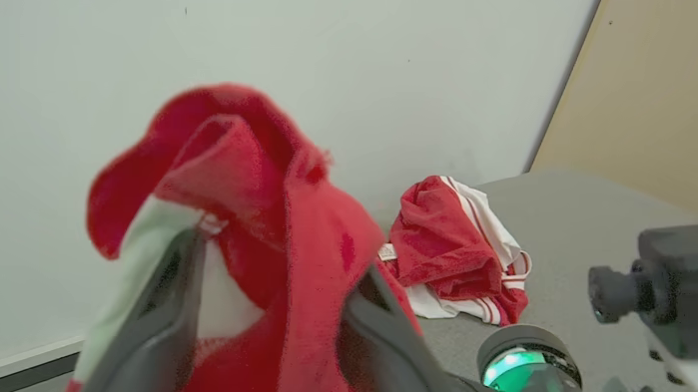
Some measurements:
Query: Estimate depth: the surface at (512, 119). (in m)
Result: 1.627 meters
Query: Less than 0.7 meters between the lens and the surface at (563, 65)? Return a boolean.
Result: False
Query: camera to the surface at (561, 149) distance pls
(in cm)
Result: 170.2 centimeters
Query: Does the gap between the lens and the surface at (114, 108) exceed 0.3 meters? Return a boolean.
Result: True
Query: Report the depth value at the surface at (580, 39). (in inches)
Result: 68.4 inches
